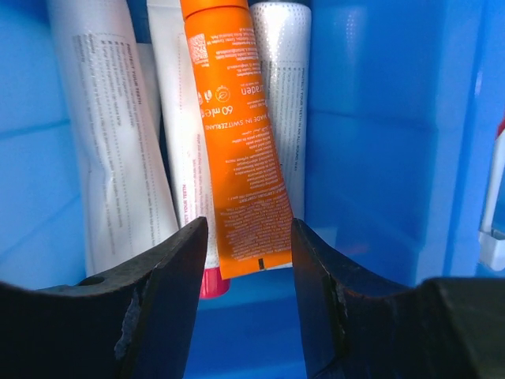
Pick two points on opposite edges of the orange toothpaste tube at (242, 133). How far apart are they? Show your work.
True size ≈ 3.1 cm
Endpoints: (205, 139), (271, 129)
Apparent size = sqrt((271 - 205)^2 + (139 - 129)^2) = 67 px
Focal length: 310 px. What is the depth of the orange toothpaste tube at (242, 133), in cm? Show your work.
Depth = focal length * true size / apparent size = 310 * 3.1 / 67 = 14.3 cm
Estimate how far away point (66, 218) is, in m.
0.139
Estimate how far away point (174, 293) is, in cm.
9.6
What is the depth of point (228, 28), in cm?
12.5
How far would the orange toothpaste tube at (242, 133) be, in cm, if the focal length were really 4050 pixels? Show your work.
Depth = focal length * true size / apparent size = 4050 * 3.1 / 67 = 187.4 cm
